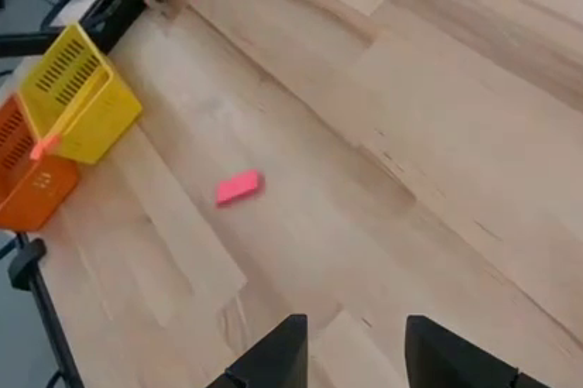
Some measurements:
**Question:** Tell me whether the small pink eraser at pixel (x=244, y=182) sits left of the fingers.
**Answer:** Yes.

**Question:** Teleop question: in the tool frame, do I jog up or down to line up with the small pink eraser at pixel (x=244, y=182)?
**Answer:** down

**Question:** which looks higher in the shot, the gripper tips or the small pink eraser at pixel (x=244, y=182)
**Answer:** The small pink eraser at pixel (x=244, y=182).

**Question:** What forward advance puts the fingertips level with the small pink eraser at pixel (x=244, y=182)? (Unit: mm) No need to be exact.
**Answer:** 309

